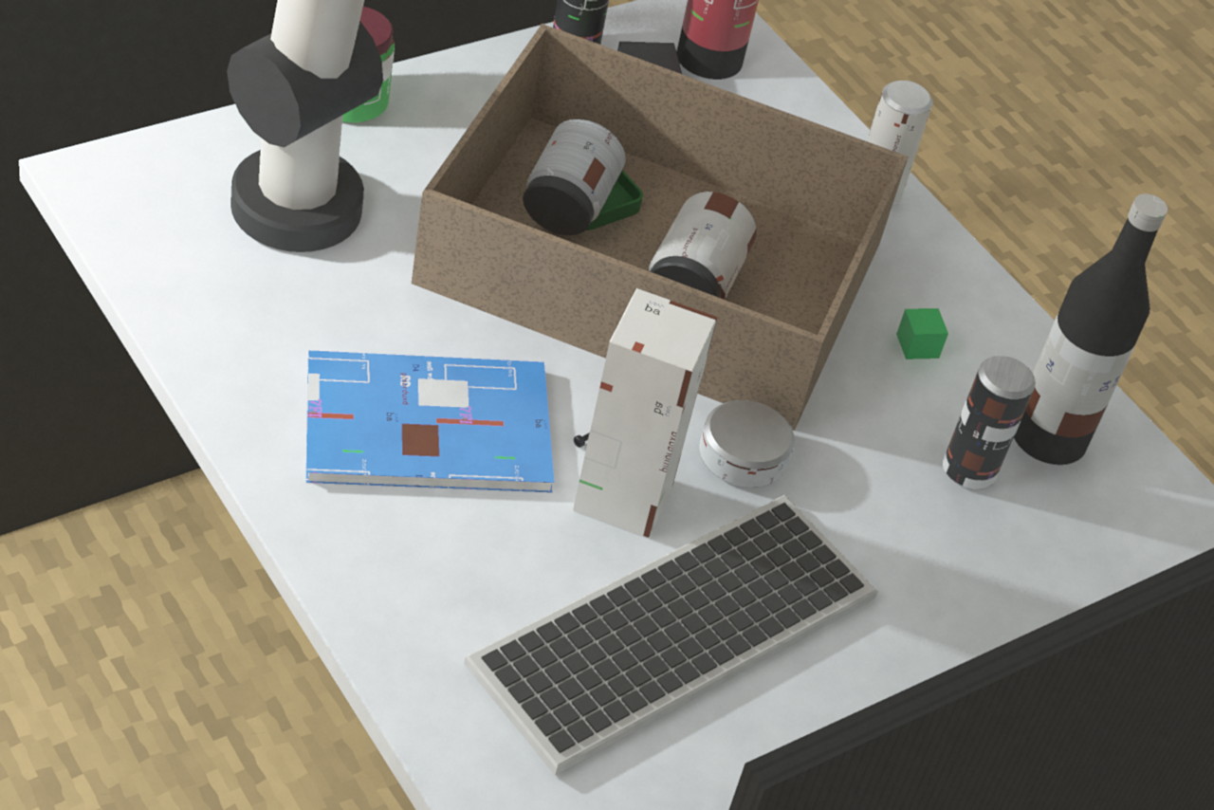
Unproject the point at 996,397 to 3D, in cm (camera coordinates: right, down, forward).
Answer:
(35.1, -0.6, 201.1)

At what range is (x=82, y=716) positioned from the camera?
2803 millimetres

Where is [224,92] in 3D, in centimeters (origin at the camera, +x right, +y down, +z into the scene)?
(-45.2, -36.9, 263.8)

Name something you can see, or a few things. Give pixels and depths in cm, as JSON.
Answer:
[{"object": "keyboard", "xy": [668, 633], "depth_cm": 190.8}, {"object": "jar", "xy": [573, 176], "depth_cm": 218.2}]

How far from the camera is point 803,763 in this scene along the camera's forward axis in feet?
4.209

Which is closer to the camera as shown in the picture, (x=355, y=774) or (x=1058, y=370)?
(x=1058, y=370)

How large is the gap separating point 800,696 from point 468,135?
2.107 ft

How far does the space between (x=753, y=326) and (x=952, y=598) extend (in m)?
0.306

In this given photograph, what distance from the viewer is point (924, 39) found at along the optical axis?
13.335 feet

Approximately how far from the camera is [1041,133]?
3927 millimetres

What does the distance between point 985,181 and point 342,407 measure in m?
2.024

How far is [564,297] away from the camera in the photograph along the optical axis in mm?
2113

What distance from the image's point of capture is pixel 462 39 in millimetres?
2796

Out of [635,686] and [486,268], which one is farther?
[486,268]

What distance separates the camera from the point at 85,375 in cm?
284.9

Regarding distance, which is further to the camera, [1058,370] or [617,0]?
[617,0]

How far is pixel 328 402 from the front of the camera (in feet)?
6.671

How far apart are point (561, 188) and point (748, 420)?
0.305 meters
